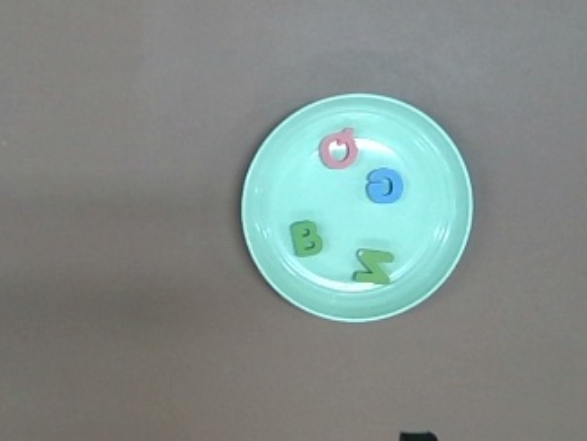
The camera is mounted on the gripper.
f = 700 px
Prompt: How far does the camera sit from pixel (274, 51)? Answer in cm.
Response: That's 60.5 centimetres.

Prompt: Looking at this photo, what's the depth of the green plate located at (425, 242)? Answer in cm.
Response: The depth is 63.3 centimetres.

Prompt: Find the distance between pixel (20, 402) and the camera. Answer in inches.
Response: Roughly 25.2 inches from the viewpoint.

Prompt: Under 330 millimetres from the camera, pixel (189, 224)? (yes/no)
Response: No.

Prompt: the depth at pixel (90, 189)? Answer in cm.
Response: The depth is 61.4 centimetres.

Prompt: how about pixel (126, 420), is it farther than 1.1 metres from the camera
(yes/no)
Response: No.

